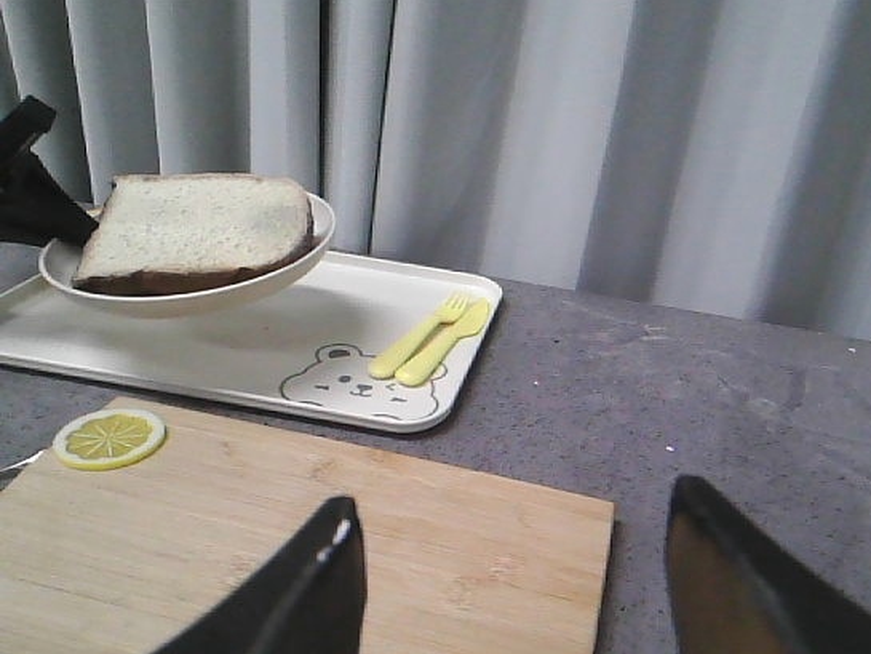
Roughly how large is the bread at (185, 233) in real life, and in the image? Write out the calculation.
Actual size ~ 14.3 cm
Edges: (92, 236), (311, 231)
Apparent size = sqrt((311 - 92)**2 + (236 - 231)**2) = 219 px
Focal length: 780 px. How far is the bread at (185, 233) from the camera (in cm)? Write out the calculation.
Depth = focal length * actual size / apparent size = 780 * 14.3 / 219 = 50.9 cm
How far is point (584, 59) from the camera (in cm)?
70.4
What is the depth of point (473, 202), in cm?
81.2
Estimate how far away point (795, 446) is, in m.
0.565
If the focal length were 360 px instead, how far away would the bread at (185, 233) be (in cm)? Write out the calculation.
Depth = focal length * actual size / apparent size = 360 * 14.3 / 219 = 23.5 cm
